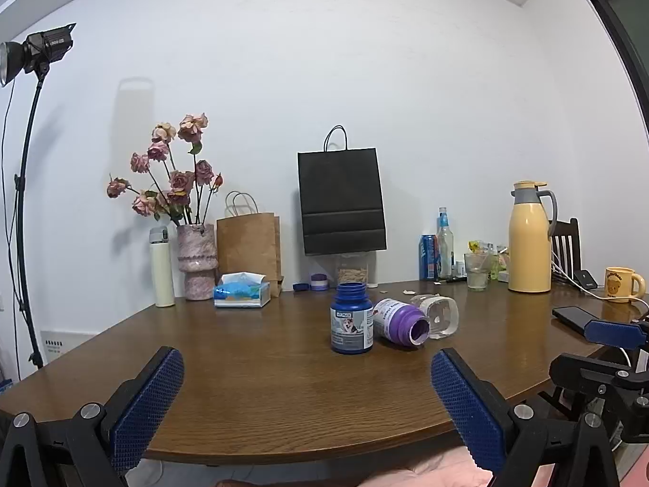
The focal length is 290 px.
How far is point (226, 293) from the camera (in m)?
0.736
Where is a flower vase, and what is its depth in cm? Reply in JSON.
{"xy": [198, 262], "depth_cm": 84.4}
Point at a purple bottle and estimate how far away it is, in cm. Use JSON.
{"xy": [402, 322], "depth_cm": 39.3}
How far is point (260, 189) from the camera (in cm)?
95.8
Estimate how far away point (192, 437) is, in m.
0.215
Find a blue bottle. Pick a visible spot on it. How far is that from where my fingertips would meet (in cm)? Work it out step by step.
Where the fingertips would meet: pixel (305, 339), depth ≈ 13.1 cm
Blue bottle: pixel (351, 325), depth ≈ 39.9 cm
Forward = object depth − fingertip depth = 39.9 − 13.1 = 26.8 cm
Right of the fingertips ≈ 6.4 cm
Down from the fingertips ≈ 5.1 cm
Distance = √(forward² + right² + down²) = √(26.8² + 6.4² + 5.1²) = 28.0 cm
